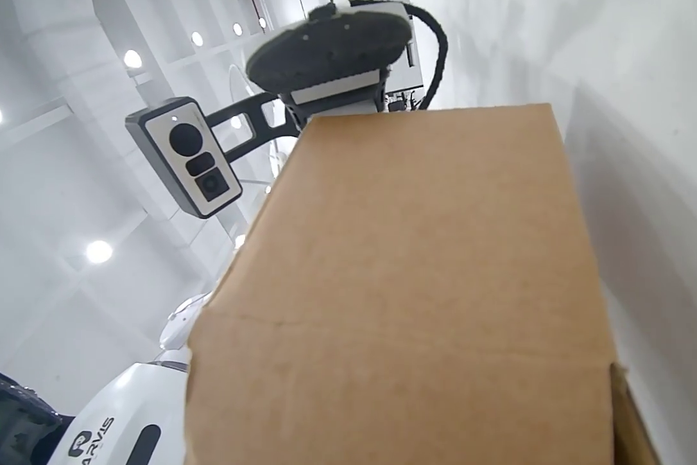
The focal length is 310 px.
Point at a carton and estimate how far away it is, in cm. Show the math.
Pixel: (401, 324)
Edges: (188, 344), (613, 344)
Apparent size = 613 - 188 = 425 px
Physical size ≈ 7.9 cm
Depth = focal length · physical size / apparent size = 310 · 7.9 / 425 = 5.8 cm
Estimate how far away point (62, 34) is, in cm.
338.7
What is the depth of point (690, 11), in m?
0.05
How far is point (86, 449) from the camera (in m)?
0.34
